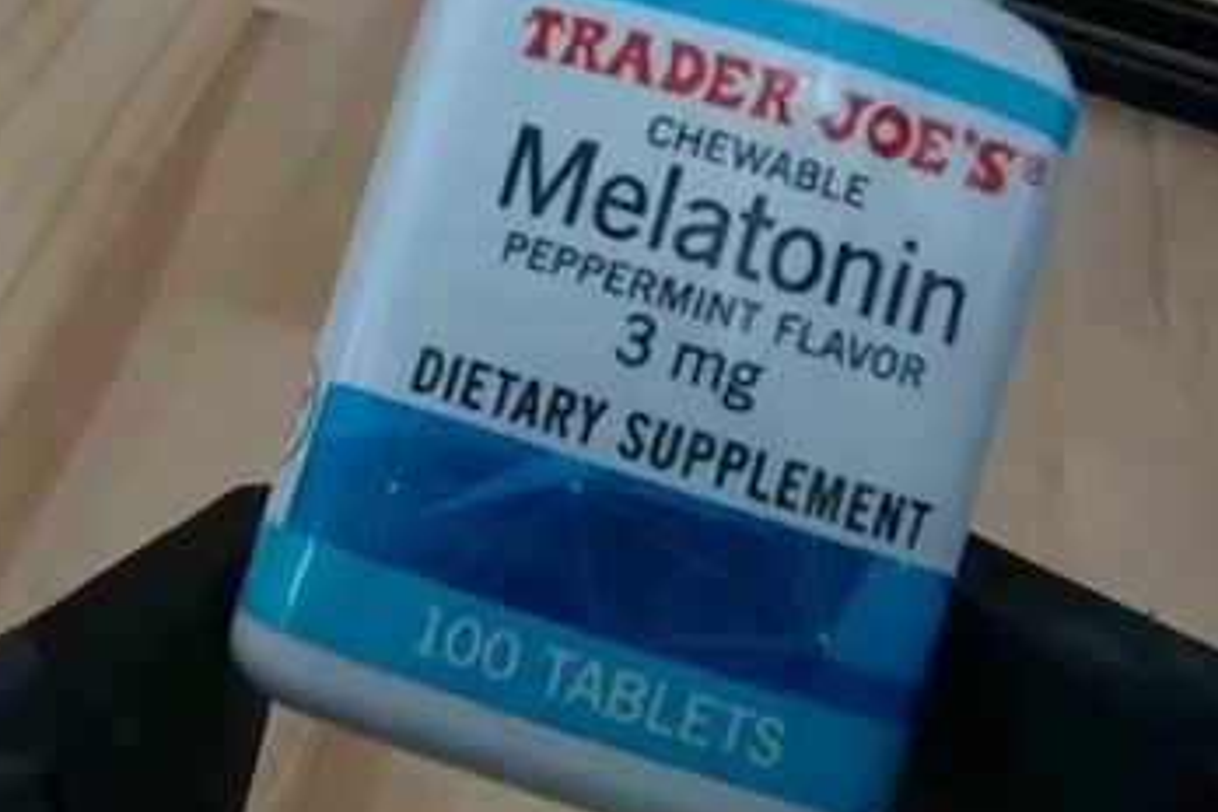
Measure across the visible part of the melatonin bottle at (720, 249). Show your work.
True span ≈ 4.6 cm
Edges: (383, 150), (1018, 337)
Span in pixels = √((1018 − 383)² + (337 − 150)²) = 662 px
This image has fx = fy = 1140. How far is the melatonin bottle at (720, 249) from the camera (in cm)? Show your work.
Depth = focal length × true span ÷ span in pixels = 1140 × 4.6 ÷ 662 = 7.9 cm
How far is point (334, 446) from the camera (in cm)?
7.9
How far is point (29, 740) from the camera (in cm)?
6.0
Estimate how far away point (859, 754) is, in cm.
7.6
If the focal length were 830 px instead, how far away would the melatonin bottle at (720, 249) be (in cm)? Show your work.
Depth = focal length × true span ÷ span in pixels = 830 × 4.6 ÷ 662 = 5.8 cm
